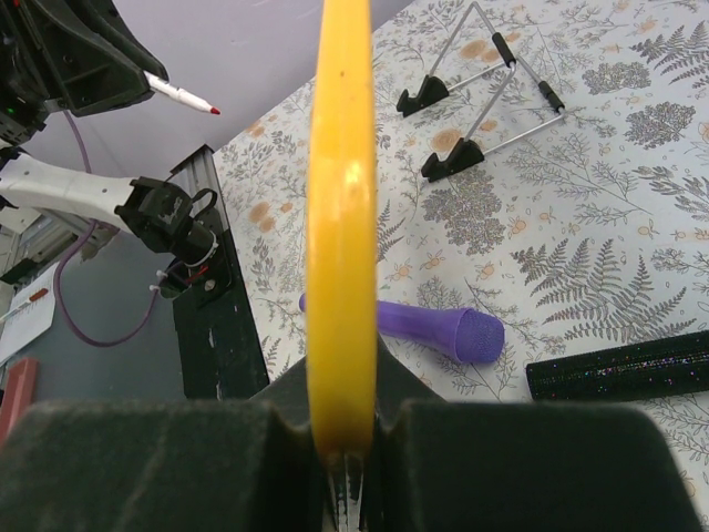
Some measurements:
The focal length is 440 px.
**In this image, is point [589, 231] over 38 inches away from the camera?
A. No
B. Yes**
A

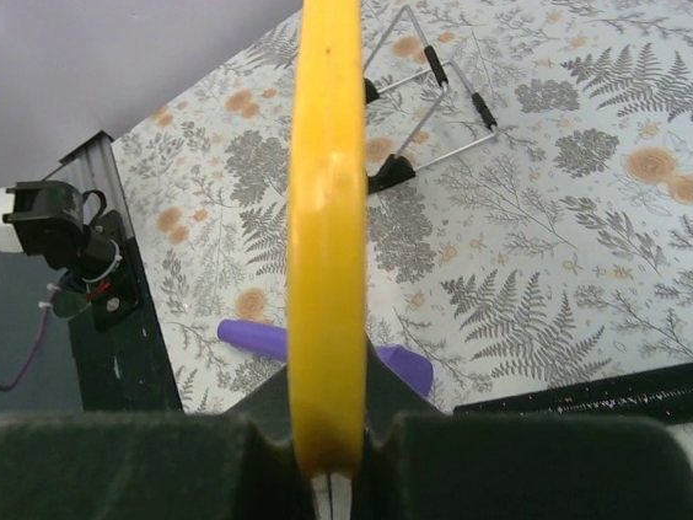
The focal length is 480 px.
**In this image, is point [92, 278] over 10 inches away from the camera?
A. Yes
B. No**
A

